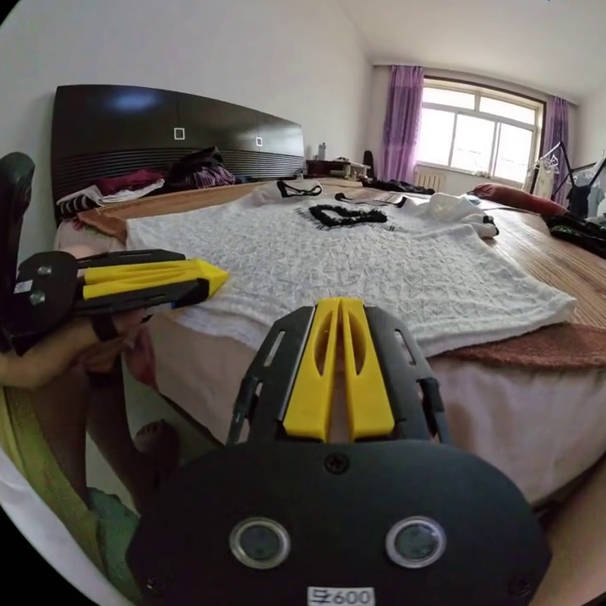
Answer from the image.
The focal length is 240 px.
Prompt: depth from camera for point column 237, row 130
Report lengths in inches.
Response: around 89.9 in

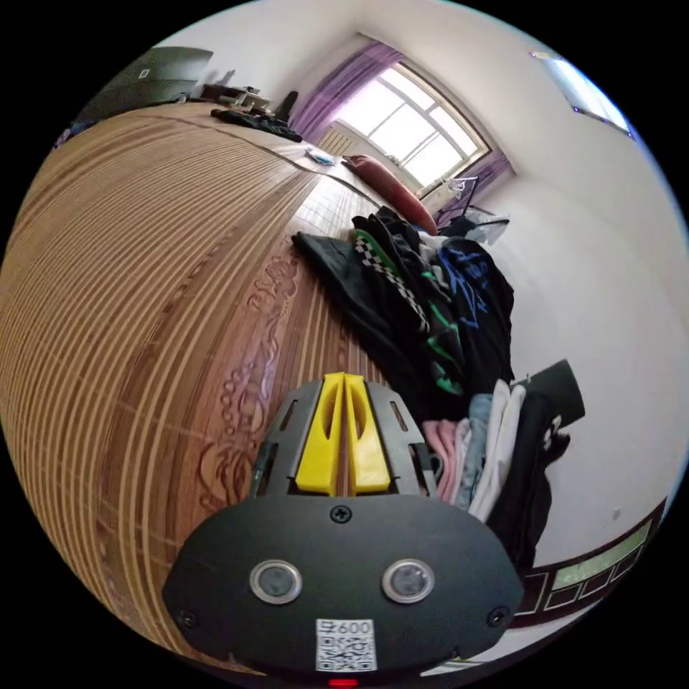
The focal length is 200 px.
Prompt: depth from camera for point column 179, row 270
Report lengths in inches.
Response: around 9.9 in

